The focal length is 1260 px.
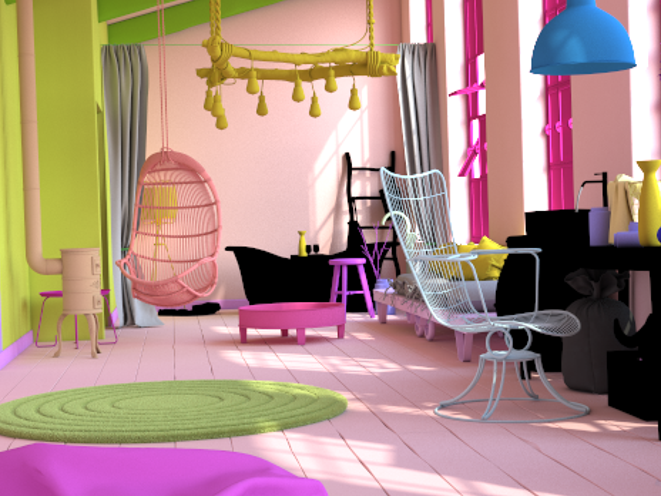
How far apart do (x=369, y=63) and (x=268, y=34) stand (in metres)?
4.80

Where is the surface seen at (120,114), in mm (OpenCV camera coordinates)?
(-2065, -1308, 12338)

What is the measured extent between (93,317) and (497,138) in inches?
143

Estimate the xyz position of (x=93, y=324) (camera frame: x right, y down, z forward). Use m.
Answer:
(-1.79, 0.57, 9.46)

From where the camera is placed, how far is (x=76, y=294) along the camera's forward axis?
31.1ft

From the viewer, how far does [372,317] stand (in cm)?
1251

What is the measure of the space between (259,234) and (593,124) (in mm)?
6767

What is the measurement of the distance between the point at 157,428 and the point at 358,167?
896 cm

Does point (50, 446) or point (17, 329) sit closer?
point (50, 446)

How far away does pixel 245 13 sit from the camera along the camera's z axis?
14.4 meters

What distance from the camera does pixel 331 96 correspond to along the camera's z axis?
1450 centimetres

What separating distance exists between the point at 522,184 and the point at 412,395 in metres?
3.31

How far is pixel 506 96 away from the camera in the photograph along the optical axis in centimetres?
1020

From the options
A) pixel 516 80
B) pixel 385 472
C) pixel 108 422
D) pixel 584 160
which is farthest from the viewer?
pixel 516 80

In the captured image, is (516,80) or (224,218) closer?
(516,80)

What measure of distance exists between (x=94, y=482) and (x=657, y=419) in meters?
3.75

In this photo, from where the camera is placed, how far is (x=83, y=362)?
915cm

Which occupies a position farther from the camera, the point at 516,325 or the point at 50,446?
the point at 516,325

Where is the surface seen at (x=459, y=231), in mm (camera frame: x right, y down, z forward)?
(1256, -160, 12420)

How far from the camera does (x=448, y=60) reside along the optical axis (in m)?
12.4

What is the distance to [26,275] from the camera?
10.7 meters

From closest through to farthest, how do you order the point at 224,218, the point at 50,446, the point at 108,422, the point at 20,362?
the point at 50,446, the point at 108,422, the point at 20,362, the point at 224,218

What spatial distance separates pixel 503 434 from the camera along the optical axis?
18.6 ft
